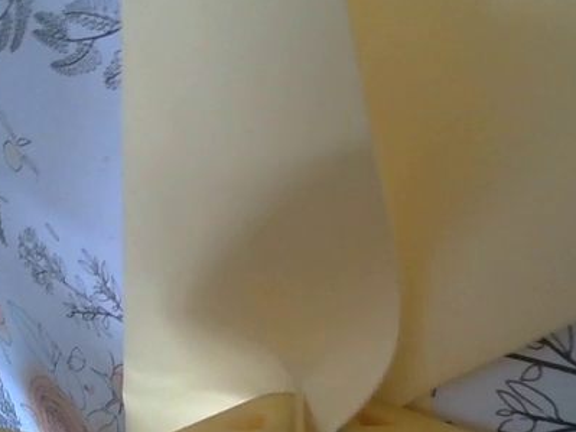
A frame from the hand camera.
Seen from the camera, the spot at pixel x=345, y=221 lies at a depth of 79 millimeters.
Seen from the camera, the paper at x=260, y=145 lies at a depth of 84 millimeters.
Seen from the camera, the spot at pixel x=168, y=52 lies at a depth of 91 millimeters.
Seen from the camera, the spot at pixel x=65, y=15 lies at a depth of 107 millimeters.
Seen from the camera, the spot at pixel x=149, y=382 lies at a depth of 123 millimeters.
